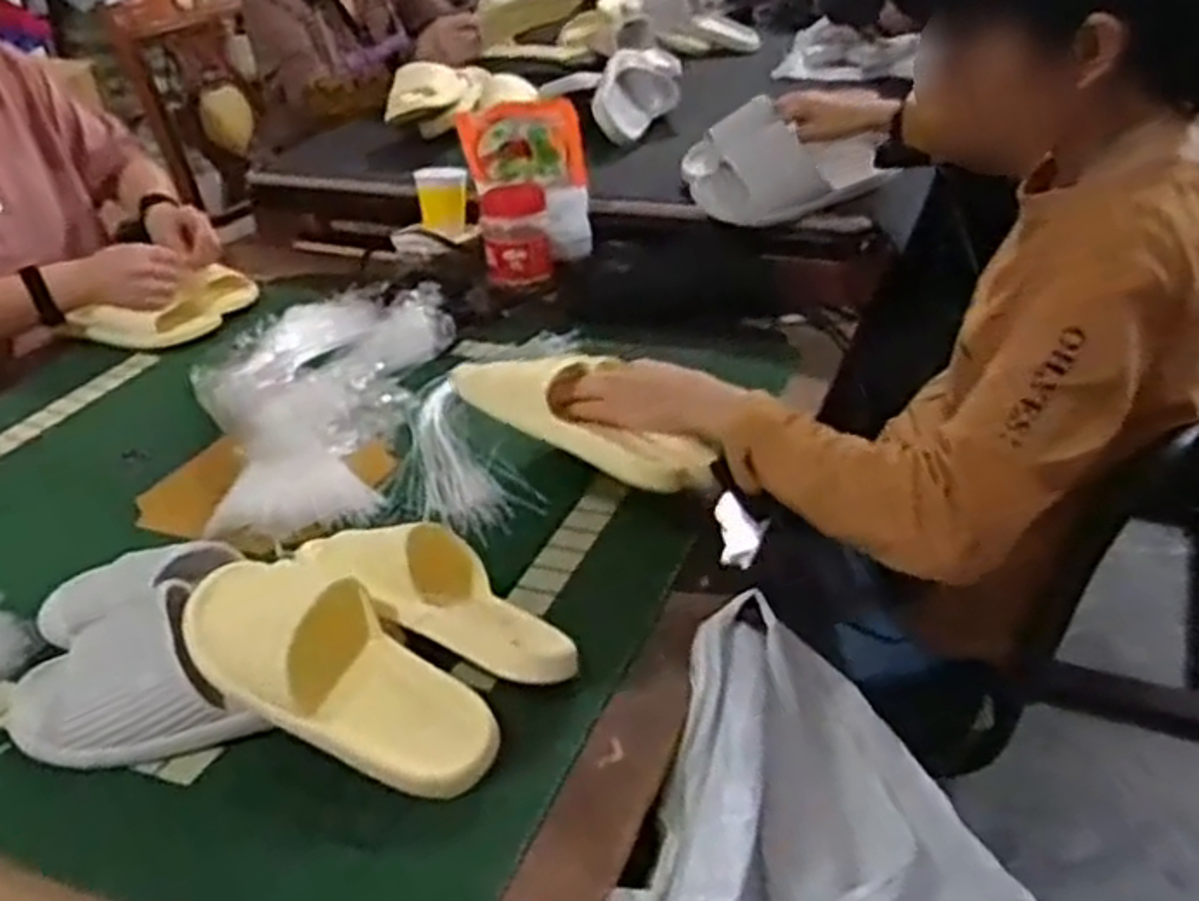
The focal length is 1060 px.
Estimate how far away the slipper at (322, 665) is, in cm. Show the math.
Opposite edges: (193, 588), (498, 753)
Actual span parallel to the image plane ≈ 24.2 cm
Apparent span = √((498 - 193)² + (753 - 588)²) = 347 px
Depth = focal length × actual span / apparent span = 1060 × 24.2 / 347 = 73.9 cm
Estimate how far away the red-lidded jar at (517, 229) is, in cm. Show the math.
Opposite edges: (508, 184), (523, 288)
Actual span parallel to the image plane ≈ 14.8 cm
Apparent span = √((523 - 508)² + (288 - 184)²) = 105 px
Depth = focal length × actual span / apparent span = 1060 × 14.8 / 105 = 149.4 cm
